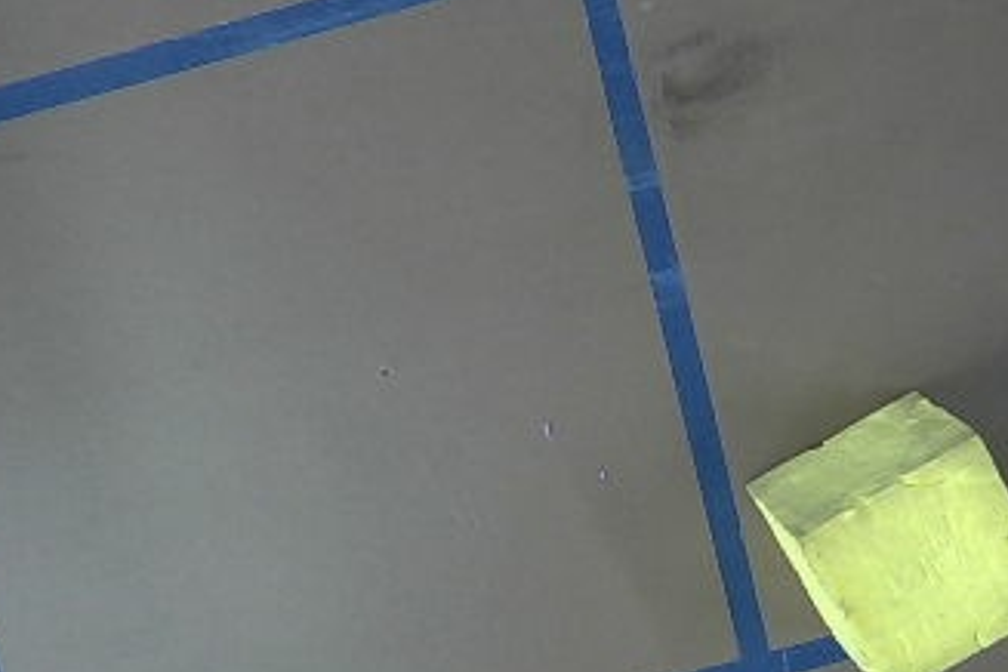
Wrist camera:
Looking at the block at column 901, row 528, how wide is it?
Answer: 61 millimetres
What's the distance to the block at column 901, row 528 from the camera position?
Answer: 401 millimetres
